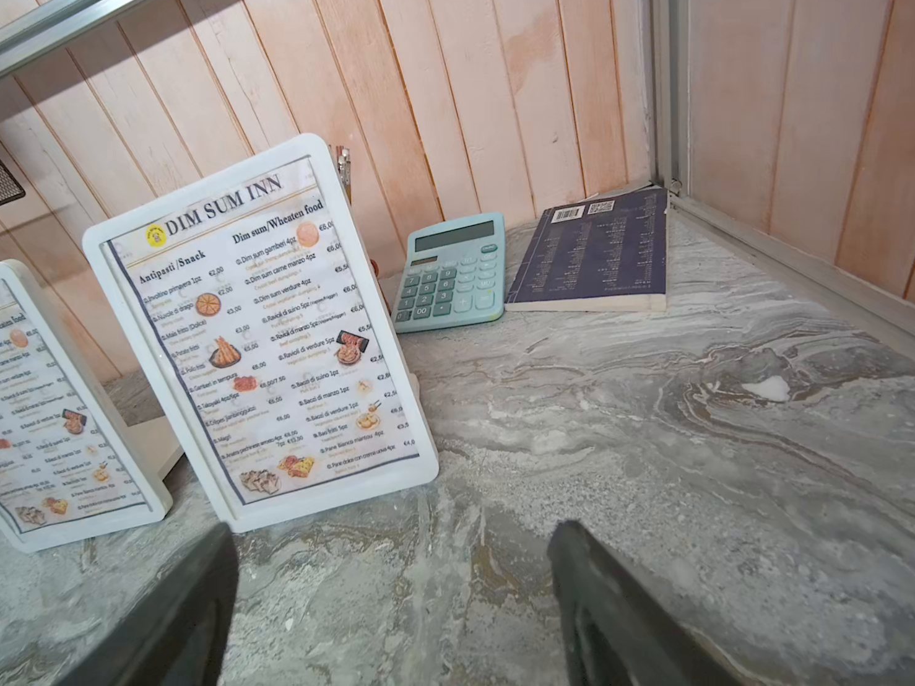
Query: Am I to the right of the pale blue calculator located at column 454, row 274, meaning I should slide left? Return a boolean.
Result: false
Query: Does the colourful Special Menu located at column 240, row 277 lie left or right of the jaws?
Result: left
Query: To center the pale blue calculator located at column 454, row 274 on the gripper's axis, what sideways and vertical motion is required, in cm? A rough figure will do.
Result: 6 centimetres to the right, 8 centimetres down
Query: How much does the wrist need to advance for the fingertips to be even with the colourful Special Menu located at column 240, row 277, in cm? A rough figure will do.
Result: 19 centimetres
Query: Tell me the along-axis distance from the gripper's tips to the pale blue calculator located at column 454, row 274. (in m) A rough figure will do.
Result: 0.36 metres
